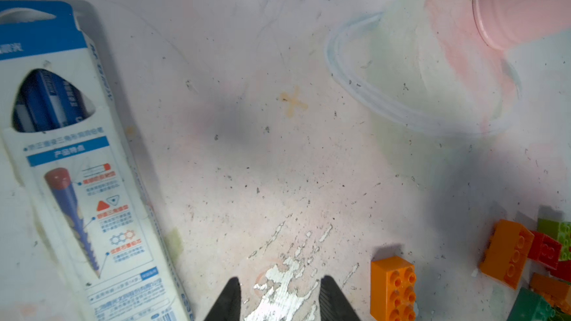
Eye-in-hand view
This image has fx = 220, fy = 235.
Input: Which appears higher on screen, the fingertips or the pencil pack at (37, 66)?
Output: The pencil pack at (37, 66).
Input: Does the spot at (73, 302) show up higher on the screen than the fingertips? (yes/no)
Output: No.
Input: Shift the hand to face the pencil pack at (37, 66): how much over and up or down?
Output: 12.2 cm to the left and 7.5 cm up.
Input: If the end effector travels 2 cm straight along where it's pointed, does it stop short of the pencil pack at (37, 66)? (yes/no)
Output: Yes.
